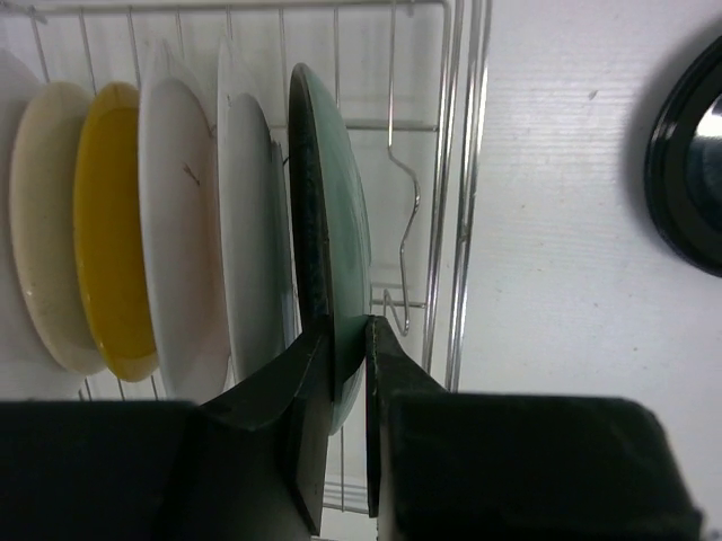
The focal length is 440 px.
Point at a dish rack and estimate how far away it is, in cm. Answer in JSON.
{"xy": [389, 55], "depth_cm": 25.4}
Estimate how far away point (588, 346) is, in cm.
29.6
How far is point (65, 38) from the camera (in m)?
0.277
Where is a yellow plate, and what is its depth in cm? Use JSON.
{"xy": [106, 209], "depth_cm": 16.9}
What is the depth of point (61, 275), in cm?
17.6
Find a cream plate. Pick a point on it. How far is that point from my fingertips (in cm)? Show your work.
Where the fingertips would meet: at (341, 316), depth: about 14.9 cm
Cream plate: at (49, 134), depth: about 18.1 cm
Forward = object depth - fingertip depth = 18.1 - 14.9 = 3.2 cm
Right of the fingertips: about -12.1 cm
Down from the fingertips: about -7.1 cm
Distance = sqrt(forward^2 + right^2 + down^2) = sqrt(3.2^2 + (-12.1)^2 + (-7.1)^2) = 14.4 cm
